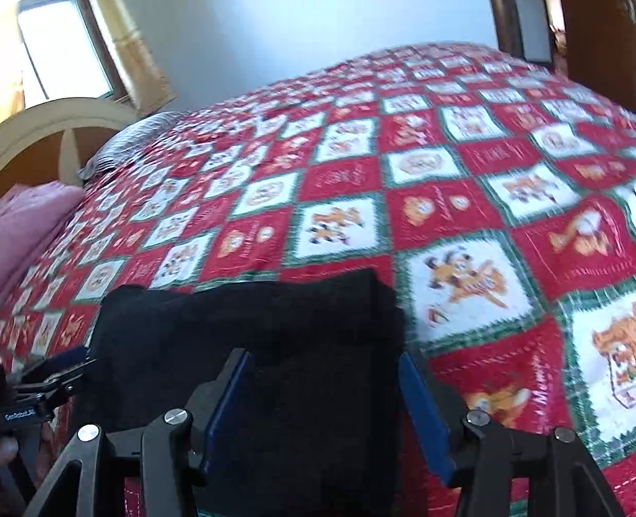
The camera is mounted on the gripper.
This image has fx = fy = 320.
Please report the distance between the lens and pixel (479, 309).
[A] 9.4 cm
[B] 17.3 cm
[B]
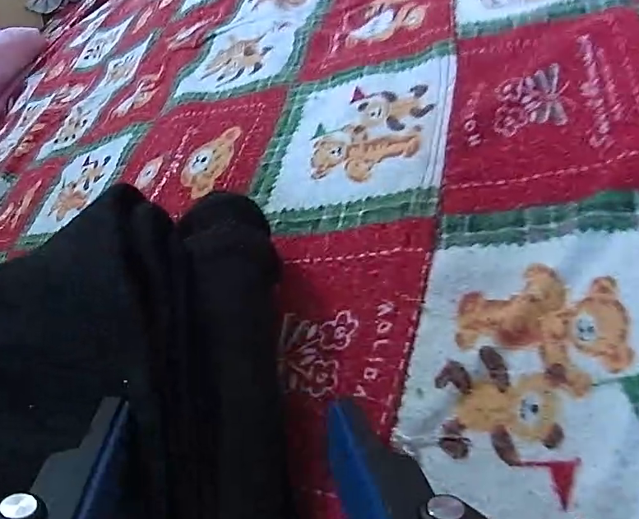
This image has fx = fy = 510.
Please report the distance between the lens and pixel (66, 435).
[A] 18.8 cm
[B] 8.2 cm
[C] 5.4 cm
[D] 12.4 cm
[D]
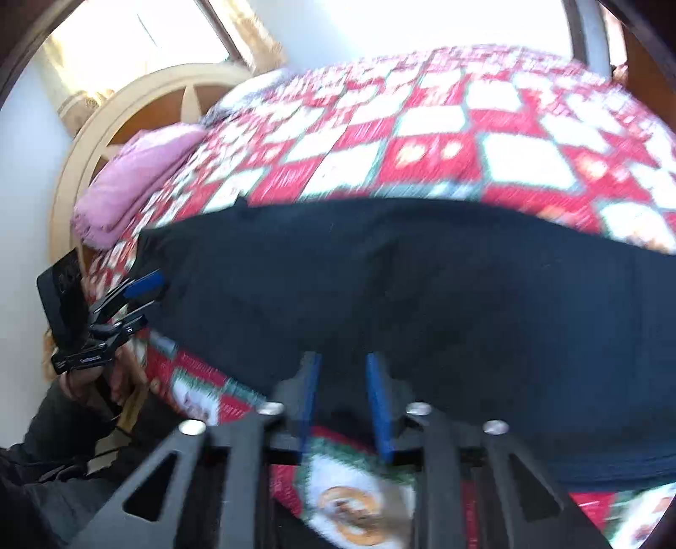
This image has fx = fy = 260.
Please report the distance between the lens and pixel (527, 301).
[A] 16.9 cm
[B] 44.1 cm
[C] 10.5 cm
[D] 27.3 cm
[C]
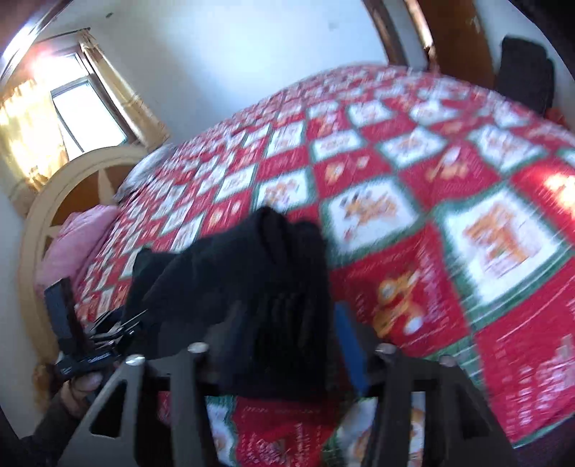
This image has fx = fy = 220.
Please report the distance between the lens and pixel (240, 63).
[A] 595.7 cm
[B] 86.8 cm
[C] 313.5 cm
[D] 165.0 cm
[D]
